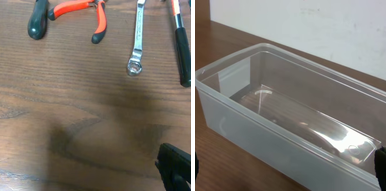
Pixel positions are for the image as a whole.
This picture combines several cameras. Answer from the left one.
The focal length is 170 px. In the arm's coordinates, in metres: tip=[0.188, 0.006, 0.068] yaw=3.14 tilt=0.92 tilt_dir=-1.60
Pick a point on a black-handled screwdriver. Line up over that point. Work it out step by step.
Black-handled screwdriver: pixel (37, 21)
Going straight down, the gripper lands at: (71, 170)
Offset right in the picture ≈ -0.047 m
Offset up in the picture ≈ 0.178 m
Picture right, in the arm's axes = (cos(yaw), sin(yaw)) = (cos(3.14), sin(3.14)) = (-1.000, 0.002)
Picture up, in the arm's axes = (-sin(yaw), cos(yaw)) = (-0.002, -1.000)
Move = offset right · picture right + offset up · picture up = -0.047 · (-1.000, 0.002) + 0.178 · (-0.002, -1.000) = (0.047, -0.178) m
Target = tip + move = (0.188, 0.006) + (0.047, -0.178) = (0.235, -0.172) m
Length of the move = √(0.047² + (-0.178)²) = 0.184 m
Lined up to begin with (within 0.02 m)? 0.184 ≥ 0.02, so no
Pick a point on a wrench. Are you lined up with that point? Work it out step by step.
Wrench: pixel (136, 36)
Going straight down, the gripper lands at: (71, 170)
Offset right in the picture ≈ 0.090 m
Offset up in the picture ≈ 0.171 m
Picture right, in the arm's axes = (cos(yaw), sin(yaw)) = (cos(3.14), sin(3.14)) = (-1.000, 0.002)
Picture up, in the arm's axes = (-sin(yaw), cos(yaw)) = (-0.002, -1.000)
Move = offset right · picture right + offset up · picture up = 0.090 · (-1.000, 0.002) + 0.171 · (-0.002, -1.000) = (-0.090, -0.171) m
Target = tip + move = (0.188, 0.006) + (-0.090, -0.171) = (0.098, -0.165) m
Length of the move = √((-0.090)² + (-0.171)²) = 0.193 m
Lined up (within 0.02 m)? 0.193 ≥ 0.02, so no
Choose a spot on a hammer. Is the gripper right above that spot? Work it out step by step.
Hammer: pixel (182, 47)
Going straight down, the gripper lands at: (71, 170)
Offset right in the picture ≈ 0.144 m
Offset up in the picture ≈ 0.145 m
Picture right, in the arm's axes = (cos(yaw), sin(yaw)) = (cos(3.14), sin(3.14)) = (-1.000, 0.002)
Picture up, in the arm's axes = (-sin(yaw), cos(yaw)) = (-0.002, -1.000)
Move = offset right · picture right + offset up · picture up = 0.144 · (-1.000, 0.002) + 0.145 · (-0.002, -1.000) = (-0.144, -0.145) m
Target = tip + move = (0.188, 0.006) + (-0.144, -0.145) = (0.044, -0.139) m
Length of the move = √((-0.144)² + (-0.145)²) = 0.204 m
Lined up (within 0.02 m)? 0.204 ≥ 0.02, so no
